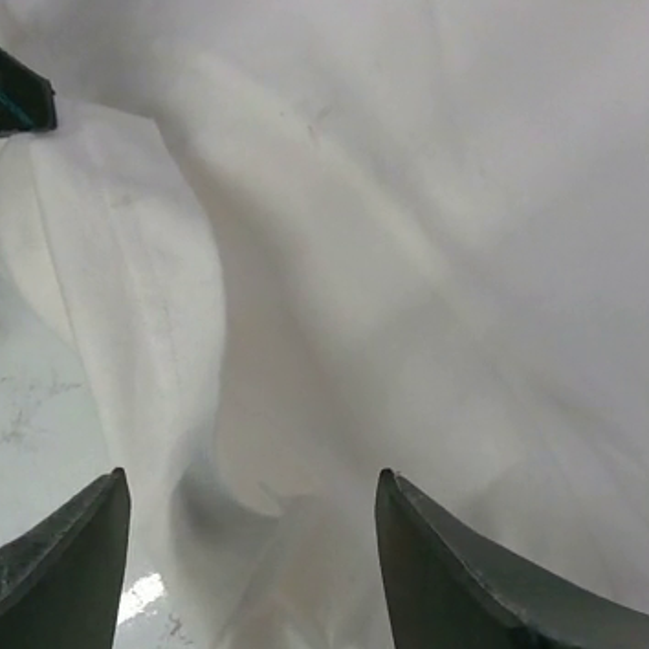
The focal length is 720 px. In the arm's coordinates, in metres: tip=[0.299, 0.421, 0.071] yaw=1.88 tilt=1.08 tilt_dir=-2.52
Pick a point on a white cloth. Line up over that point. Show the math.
White cloth: at (486, 226)
Spot straight below the gripper: (358, 492)
Error right in the picture: about 0.040 m
Error up in the picture: about 0.068 m
Picture right, in the arm's axes = (cos(yaw), sin(yaw)) = (cos(1.88), sin(1.88)) = (-0.304, 0.953)
Picture up, in the arm's axes = (-sin(yaw), cos(yaw)) = (-0.953, -0.304)
Move = error right * picture right + error up * picture up = 0.040 * (-0.304, 0.953) + 0.068 * (-0.953, -0.304) = (-0.077, 0.017) m
New position = tip + move = (0.299, 0.421) + (-0.077, 0.017) = (0.222, 0.438) m
Length of the move = sqrt((-0.077)^2 + 0.017^2) = 0.079 m
Lined up to begin with (within 0.02 m)? 0.079 >= 0.02, so no
